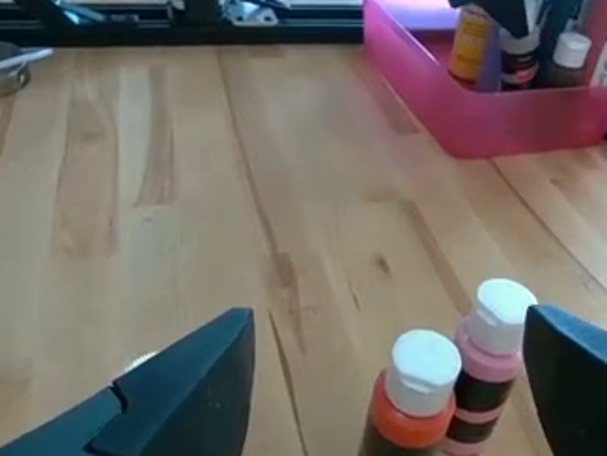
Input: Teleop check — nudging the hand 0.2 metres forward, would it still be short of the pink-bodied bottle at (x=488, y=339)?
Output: No
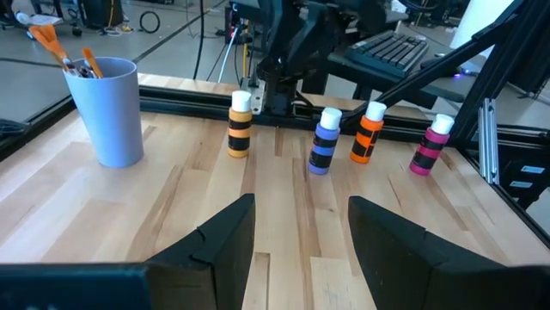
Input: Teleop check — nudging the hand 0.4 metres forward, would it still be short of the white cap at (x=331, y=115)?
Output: No
